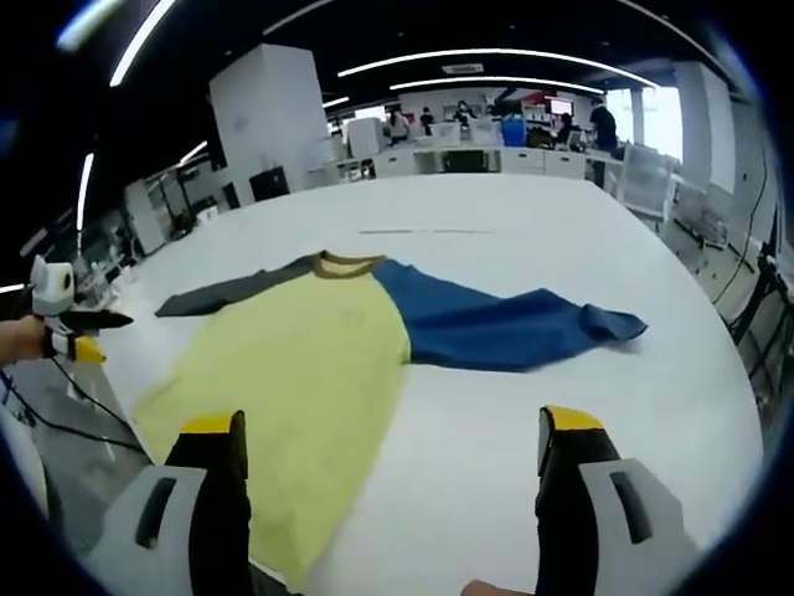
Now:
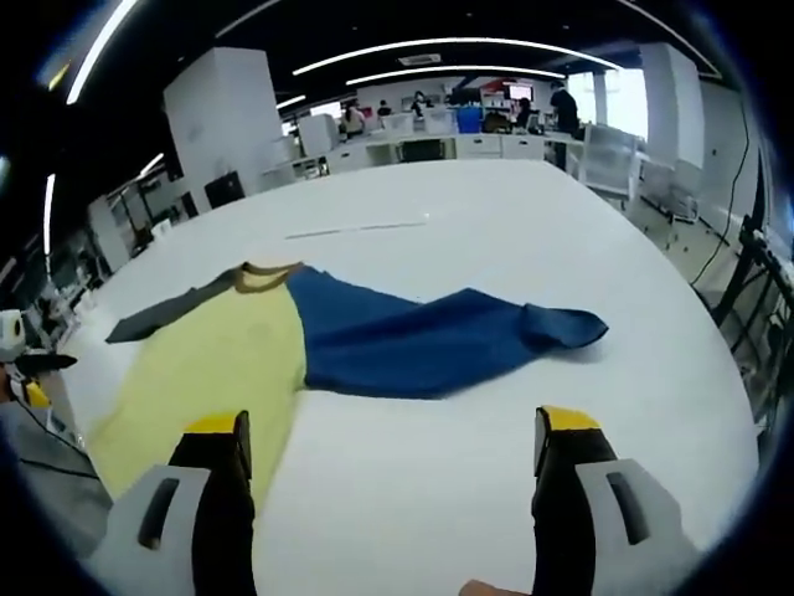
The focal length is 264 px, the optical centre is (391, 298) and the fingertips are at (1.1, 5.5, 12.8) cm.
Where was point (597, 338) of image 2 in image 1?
[639, 333]
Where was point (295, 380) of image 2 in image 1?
[402, 355]
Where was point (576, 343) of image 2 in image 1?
[624, 336]
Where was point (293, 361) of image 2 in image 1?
[395, 340]
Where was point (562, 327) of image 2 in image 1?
[613, 323]
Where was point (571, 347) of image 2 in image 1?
[620, 339]
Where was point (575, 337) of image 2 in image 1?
[623, 331]
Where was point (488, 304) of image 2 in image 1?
[557, 303]
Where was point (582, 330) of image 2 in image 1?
[628, 327]
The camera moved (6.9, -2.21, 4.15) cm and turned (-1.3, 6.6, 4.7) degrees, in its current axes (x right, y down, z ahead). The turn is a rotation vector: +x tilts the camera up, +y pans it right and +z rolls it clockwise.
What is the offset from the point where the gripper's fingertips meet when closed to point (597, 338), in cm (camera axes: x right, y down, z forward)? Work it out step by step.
In image 1: (639, 333)
Lens distortion: too large to triangulate
Depth by eye ≈ 17.4 cm
Right of the camera ≈ 17.7 cm
Down from the camera ≈ 3.5 cm
From the fingertips = (right, down, depth) - fingertips = (17.7, 3.5, 17.4) - (1.1, 5.5, 12.8) = (16.6, -2.0, 4.6) cm
Between the fingers? no
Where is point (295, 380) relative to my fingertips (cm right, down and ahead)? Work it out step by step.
In image 1: (402, 355)
Lens distortion: too large to triangulate
Depth by eye ≈ 21.5 cm
Right of the camera ≈ -8.5 cm
Down from the camera ≈ 7.2 cm
From the fingertips = (right, down, depth) - fingertips = (-8.5, 7.2, 21.5) - (1.1, 5.5, 12.8) = (-9.6, 1.7, 8.7) cm
Between the fingers? no
